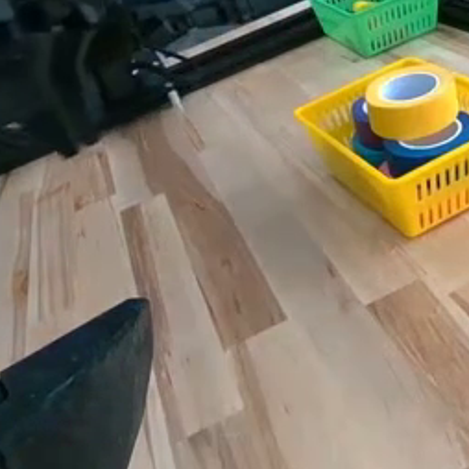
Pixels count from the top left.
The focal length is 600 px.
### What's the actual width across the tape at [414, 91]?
About 2.2 inches across.

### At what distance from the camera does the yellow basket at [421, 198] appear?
That's 14.6 inches.

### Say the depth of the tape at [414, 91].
I'd say 16.2 inches.

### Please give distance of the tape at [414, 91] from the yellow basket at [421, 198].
Close to 3.4 inches.

